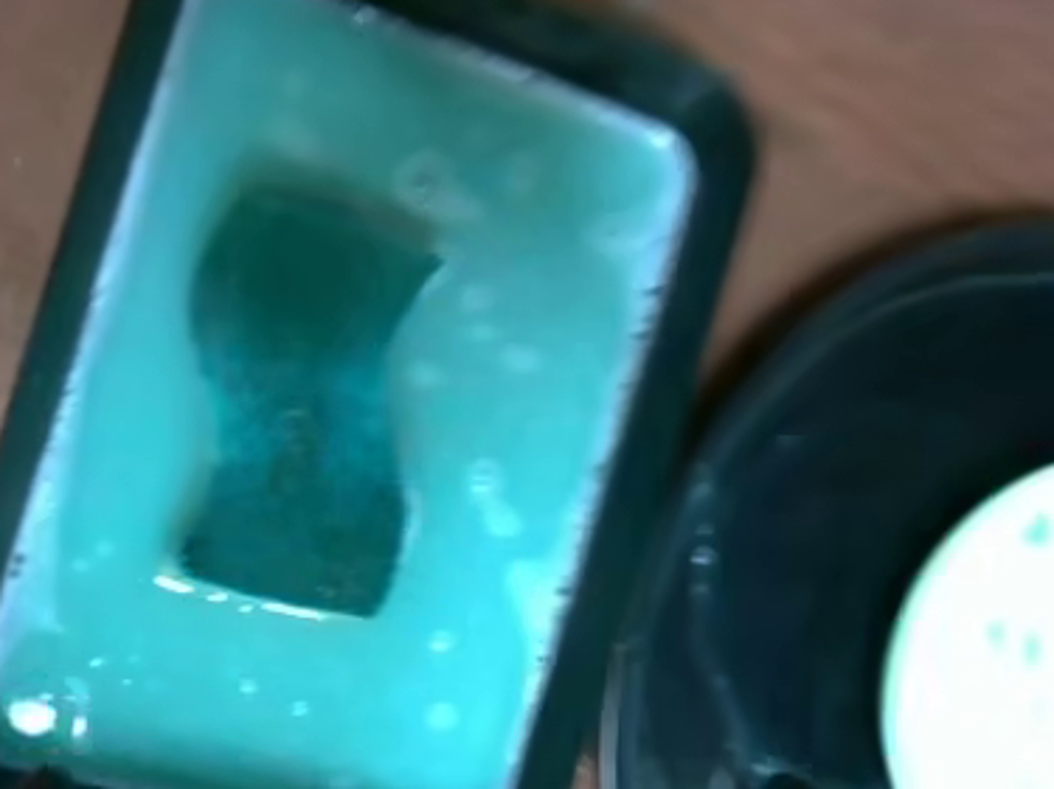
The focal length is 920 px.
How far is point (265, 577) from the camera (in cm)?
28.4
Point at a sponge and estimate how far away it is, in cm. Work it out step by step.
Pixel: (316, 268)
Endpoints: (274, 599), (326, 192)
Size in the image = √((326 - 274)² + (599 - 192)²) = 410 px
True size ≈ 12.8 cm
Depth = focal length × true size / size in the image = 920 × 12.8 / 410 = 28.7 cm
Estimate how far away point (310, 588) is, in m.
0.287
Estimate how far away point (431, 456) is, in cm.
29.7
